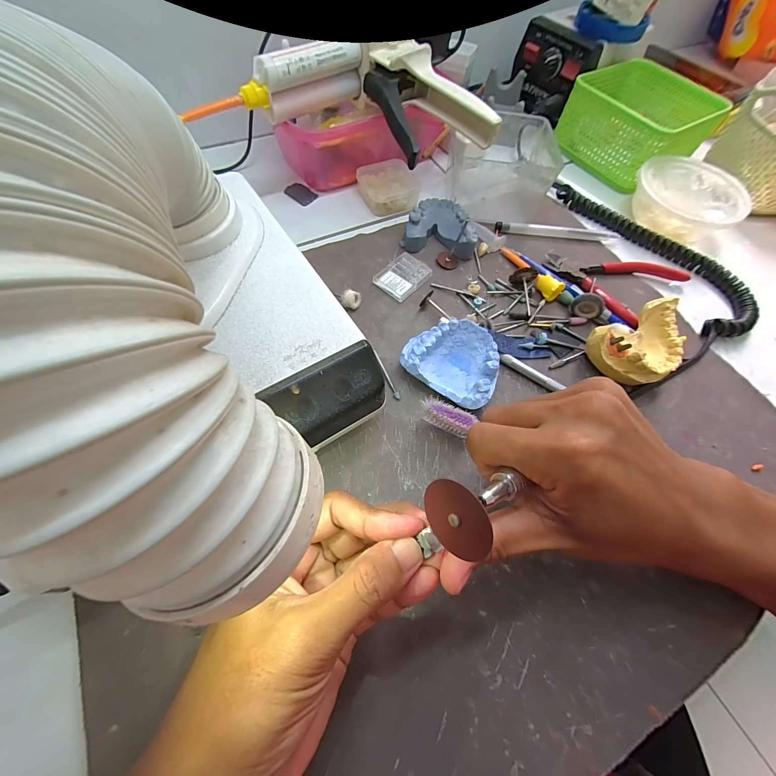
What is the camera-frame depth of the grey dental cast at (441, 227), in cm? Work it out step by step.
Edge pixels: (403, 237), (478, 237)
Real span parallel to the image plane ≈ 7.2 cm
Apparent span = 478 − 403 = 75 px
Focal length ≈ 330 px
Depth = focal length × real span ÷ apparent span = 330 × 7.2 ÷ 75 = 31.7 cm
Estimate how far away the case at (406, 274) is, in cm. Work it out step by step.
Edge pixels: (385, 293), (421, 261)
Real span parallel to the image plane ≈ 4.3 cm
Apparent span = √((421 − 385)² + (293 − 261)²) = 48 px
Depth = focal length × real span ÷ apparent span = 330 × 4.3 ÷ 48 = 29.6 cm
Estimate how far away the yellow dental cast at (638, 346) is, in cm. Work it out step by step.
Edge pixels: (586, 341), (684, 341)
Real span parallel to the image plane ≈ 7.7 cm
Apparent span = 684 − 586 = 98 px
Depth = focal length × real span ÷ apparent span = 330 × 7.7 ÷ 98 = 25.9 cm
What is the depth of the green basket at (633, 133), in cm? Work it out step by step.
Edge pixels: (577, 77), (704, 140)
Real span parallel to the image plane ≈ 16.8 cm
Apparent span = √((704 − 577)² + (140 − 77)²) = 142 px
Depth = focal length × real span ÷ apparent span = 330 × 16.8 ÷ 142 = 39.0 cm
